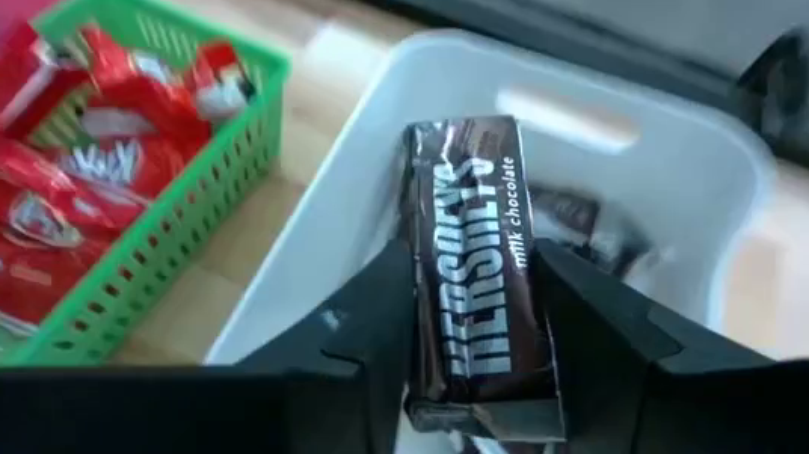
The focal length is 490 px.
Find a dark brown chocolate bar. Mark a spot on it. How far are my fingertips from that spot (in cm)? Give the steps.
Where the fingertips would meet: at (482, 266), depth: about 10.9 cm
Dark brown chocolate bar: at (483, 358), depth: about 8.9 cm
Forward = object depth - fingertip depth = 8.9 - 10.9 = -2.0 cm
Right of the fingertips: about -0.2 cm
Down from the fingertips: about 1.3 cm
Straight-line distance = sqrt(forward^2 + right^2 + down^2) = sqrt((-2.0)^2 + (-0.2)^2 + 1.3^2) = 2.4 cm
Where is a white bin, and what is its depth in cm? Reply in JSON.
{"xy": [687, 177], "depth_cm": 18.5}
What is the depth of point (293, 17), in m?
0.304
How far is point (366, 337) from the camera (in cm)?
6.4
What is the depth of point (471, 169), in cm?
10.8
